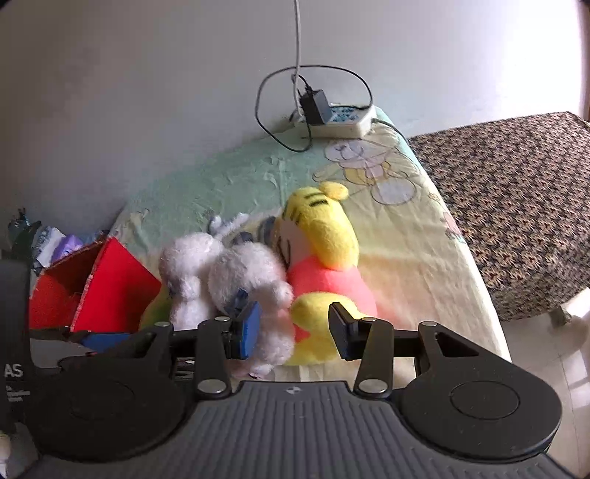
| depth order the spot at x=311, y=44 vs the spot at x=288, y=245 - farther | The spot at x=311, y=44. |
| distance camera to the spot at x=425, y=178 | 36.7 cm. |
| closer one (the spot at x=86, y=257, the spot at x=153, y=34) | The spot at x=86, y=257. |
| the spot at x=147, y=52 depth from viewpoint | 45.2 cm. |
